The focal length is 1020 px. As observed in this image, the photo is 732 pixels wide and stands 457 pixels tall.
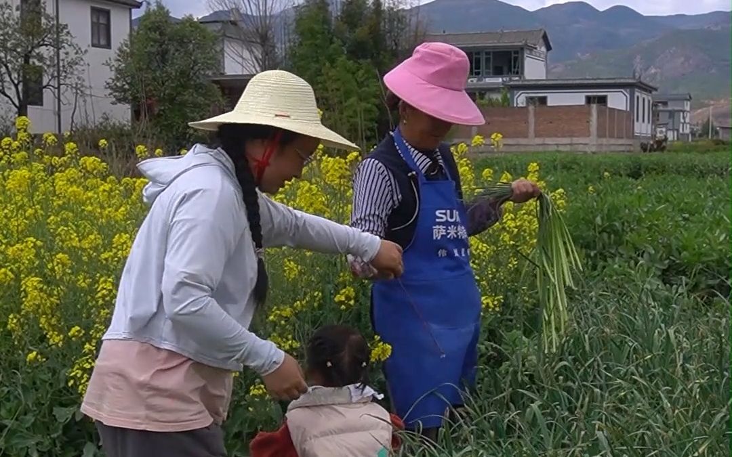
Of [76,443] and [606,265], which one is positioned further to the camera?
[606,265]

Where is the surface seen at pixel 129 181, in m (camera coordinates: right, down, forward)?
(-1.35, -0.27, 5.79)

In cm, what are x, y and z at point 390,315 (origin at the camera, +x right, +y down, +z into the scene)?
(8, 28, 335)

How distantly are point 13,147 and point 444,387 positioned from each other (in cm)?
451

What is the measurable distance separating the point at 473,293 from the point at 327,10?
25549mm

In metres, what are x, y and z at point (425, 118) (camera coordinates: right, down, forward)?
(0.19, -0.35, 3.23)

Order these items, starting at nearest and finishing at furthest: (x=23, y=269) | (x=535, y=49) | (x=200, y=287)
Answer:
1. (x=200, y=287)
2. (x=23, y=269)
3. (x=535, y=49)

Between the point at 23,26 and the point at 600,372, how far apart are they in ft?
83.1

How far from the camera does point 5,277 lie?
412 cm

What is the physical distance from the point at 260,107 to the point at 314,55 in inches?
912

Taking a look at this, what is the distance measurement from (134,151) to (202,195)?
257 inches

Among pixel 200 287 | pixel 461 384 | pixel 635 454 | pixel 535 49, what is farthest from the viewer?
pixel 535 49

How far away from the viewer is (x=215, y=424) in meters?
2.71

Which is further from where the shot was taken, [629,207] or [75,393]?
[629,207]

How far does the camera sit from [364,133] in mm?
5977

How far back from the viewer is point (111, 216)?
477 centimetres

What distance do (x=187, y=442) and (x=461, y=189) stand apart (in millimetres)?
1619

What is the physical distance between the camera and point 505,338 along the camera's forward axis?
13.9ft

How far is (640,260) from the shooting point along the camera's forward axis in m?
5.78

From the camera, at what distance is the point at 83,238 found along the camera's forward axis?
440 cm

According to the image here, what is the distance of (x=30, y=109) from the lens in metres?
28.4

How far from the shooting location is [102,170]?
6.23m

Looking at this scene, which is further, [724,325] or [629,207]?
[629,207]
